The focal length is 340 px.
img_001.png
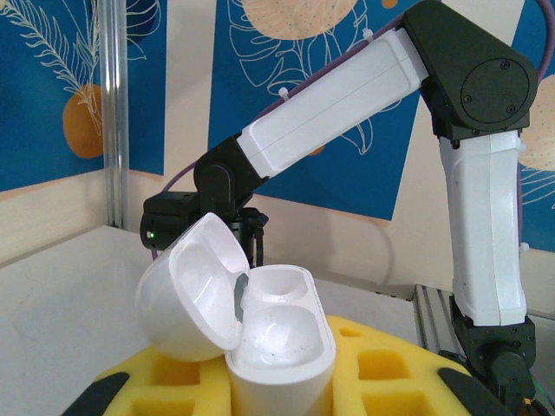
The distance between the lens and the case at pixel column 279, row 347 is 2.5 inches.
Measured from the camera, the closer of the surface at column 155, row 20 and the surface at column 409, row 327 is the surface at column 409, row 327.
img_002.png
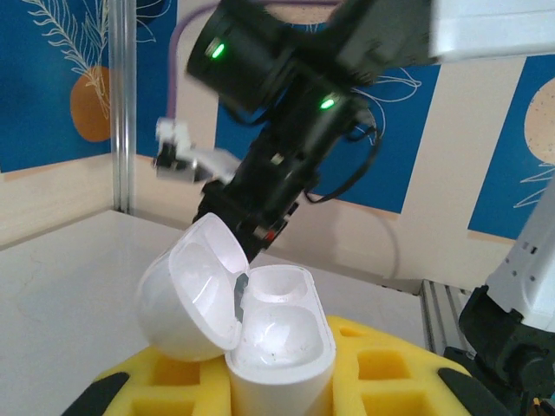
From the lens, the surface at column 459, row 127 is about 23.7 inches away.
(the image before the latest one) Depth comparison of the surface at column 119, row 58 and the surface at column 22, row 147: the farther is the surface at column 119, row 58.
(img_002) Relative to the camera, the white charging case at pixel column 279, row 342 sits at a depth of 2.7 inches.
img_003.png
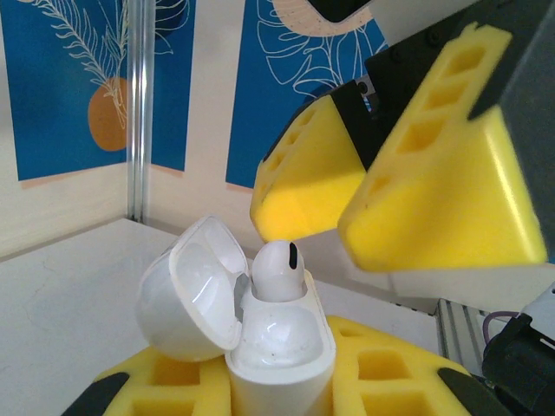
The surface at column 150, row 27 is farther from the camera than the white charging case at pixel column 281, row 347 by 26.5 inches.
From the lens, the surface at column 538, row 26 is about 2.8 inches away.
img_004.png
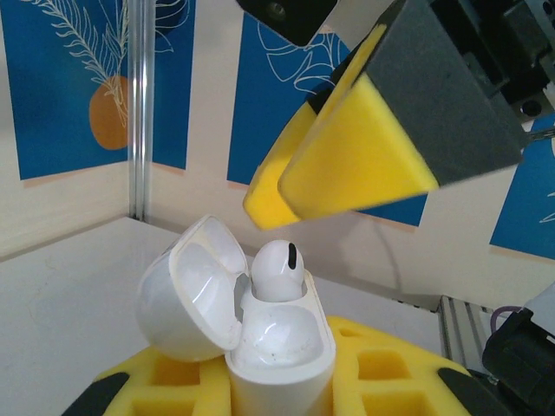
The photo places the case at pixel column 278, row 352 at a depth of 2.5 inches.
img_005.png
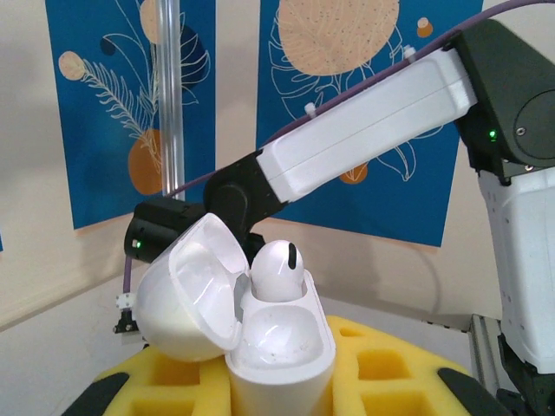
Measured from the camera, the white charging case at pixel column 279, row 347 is 2.6 inches away.
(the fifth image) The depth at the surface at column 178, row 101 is 33.2 inches.
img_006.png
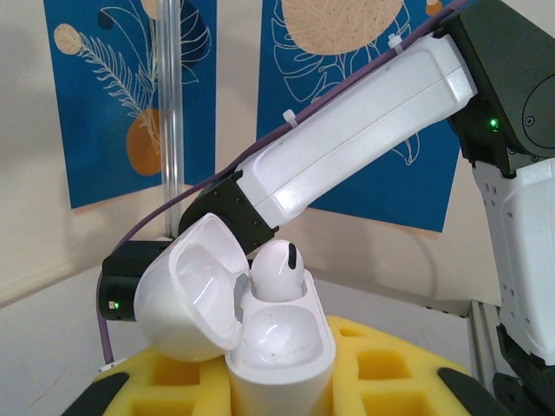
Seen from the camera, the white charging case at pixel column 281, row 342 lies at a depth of 2.7 inches.
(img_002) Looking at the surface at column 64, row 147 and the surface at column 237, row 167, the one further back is the surface at column 64, row 147.
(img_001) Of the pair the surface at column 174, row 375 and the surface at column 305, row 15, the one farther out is the surface at column 305, row 15.
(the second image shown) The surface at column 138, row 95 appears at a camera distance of 30.9 inches.
